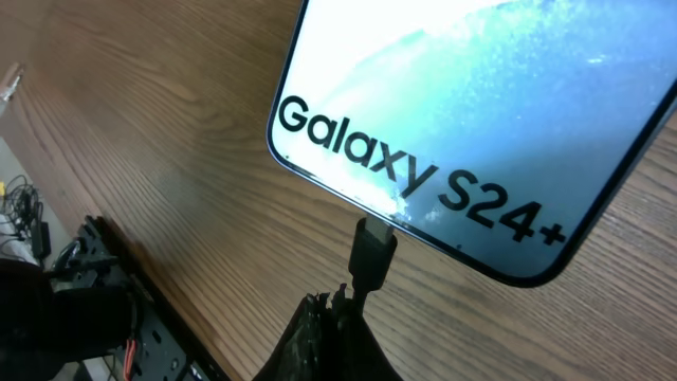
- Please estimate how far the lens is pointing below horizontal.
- 63°
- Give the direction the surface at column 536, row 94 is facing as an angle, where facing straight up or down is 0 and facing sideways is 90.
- 14°
